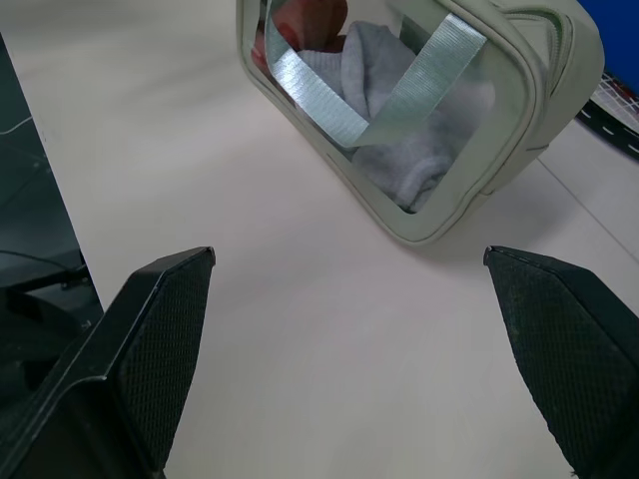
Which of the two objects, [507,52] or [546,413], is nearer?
[546,413]

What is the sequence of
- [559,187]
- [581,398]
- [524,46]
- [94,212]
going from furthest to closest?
1. [559,187]
2. [94,212]
3. [524,46]
4. [581,398]

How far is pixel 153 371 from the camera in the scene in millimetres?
66

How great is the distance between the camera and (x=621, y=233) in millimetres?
332

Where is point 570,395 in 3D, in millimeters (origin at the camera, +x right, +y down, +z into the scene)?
(46, 28, 69)

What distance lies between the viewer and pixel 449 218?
0.248m

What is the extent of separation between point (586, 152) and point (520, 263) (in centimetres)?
37.9

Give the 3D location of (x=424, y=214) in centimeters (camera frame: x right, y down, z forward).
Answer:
(7.3, -1.7, 26.1)

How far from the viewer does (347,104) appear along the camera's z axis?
28.0 centimetres

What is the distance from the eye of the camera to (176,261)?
0.085 m

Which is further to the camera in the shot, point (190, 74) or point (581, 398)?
point (190, 74)

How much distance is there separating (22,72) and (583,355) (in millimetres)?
425

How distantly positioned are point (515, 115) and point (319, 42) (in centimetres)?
18.3

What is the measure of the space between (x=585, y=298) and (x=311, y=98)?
0.779ft

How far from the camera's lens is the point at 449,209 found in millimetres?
246

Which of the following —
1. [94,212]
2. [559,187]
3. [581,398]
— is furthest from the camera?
[559,187]

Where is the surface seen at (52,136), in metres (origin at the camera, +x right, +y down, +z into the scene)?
(-0.199, -0.079, 0.297)

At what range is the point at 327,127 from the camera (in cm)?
26.7

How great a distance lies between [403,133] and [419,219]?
63mm

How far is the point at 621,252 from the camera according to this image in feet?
1.052

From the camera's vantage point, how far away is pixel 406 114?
22.2 centimetres

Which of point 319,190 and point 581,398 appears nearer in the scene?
point 581,398

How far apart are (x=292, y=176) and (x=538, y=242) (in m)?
0.201
